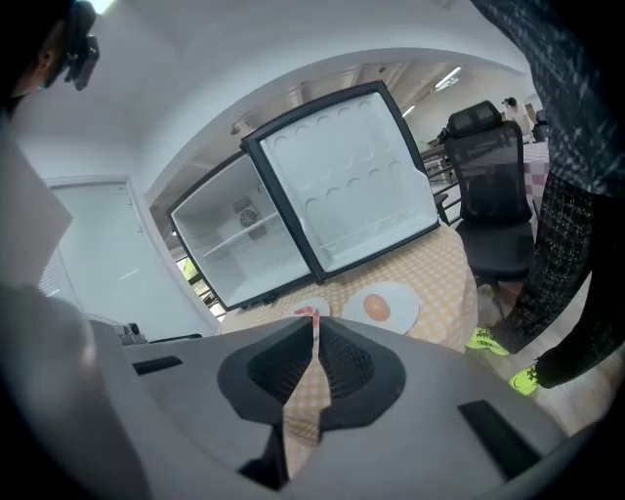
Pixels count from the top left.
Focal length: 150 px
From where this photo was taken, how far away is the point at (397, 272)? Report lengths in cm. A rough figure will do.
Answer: 33
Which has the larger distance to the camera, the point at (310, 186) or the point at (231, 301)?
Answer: point at (231, 301)
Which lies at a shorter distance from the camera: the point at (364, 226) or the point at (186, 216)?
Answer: point at (364, 226)
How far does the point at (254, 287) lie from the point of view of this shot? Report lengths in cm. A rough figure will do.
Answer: 55
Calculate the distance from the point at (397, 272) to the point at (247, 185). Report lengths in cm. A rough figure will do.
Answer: 64
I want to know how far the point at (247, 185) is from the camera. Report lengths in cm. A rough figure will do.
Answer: 58
